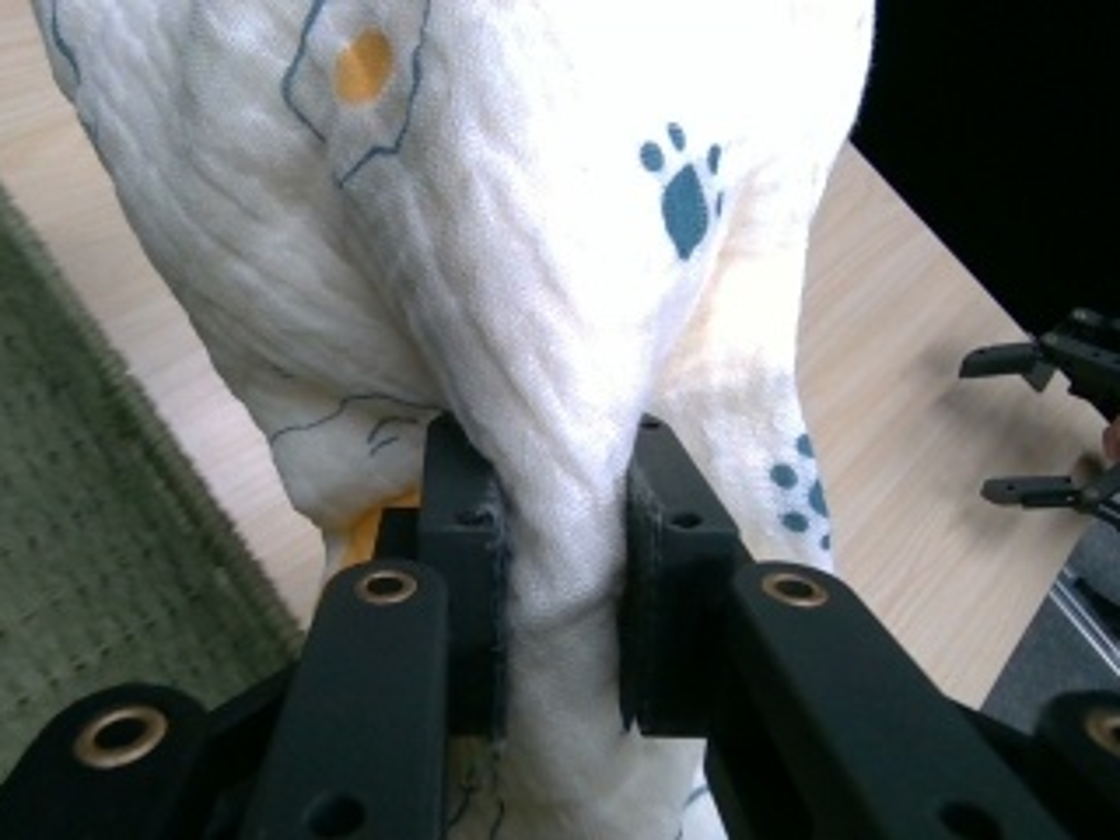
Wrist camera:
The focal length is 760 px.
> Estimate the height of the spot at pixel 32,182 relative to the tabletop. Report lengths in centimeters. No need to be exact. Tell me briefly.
Its height is 0 centimeters.
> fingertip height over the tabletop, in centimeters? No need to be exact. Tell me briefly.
I'd estimate 22 centimeters.
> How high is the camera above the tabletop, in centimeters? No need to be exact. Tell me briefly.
The camera is at 31 centimeters.
